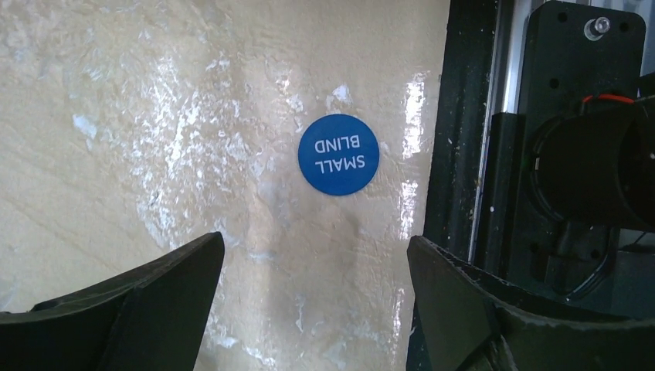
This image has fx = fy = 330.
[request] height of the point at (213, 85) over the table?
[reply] Its height is 0.000 meters.
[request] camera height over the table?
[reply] The camera is at 0.203 meters.
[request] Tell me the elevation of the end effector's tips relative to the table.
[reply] I'd estimate 0.055 meters.
